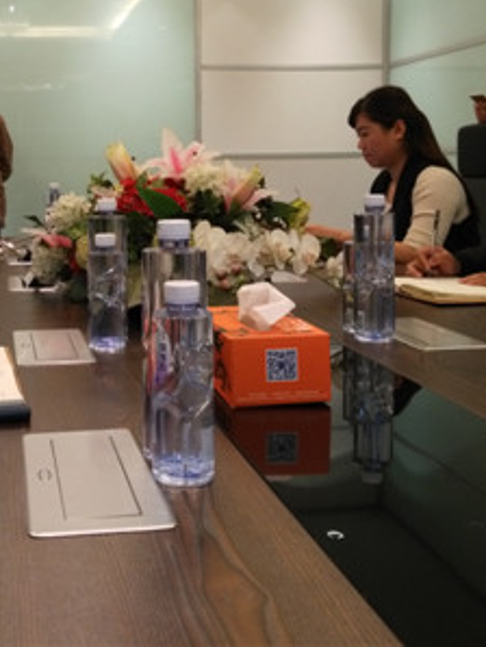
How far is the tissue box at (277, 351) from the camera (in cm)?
110.6
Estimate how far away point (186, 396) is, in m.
0.793
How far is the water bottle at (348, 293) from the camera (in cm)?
148.1
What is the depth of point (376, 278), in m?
1.366
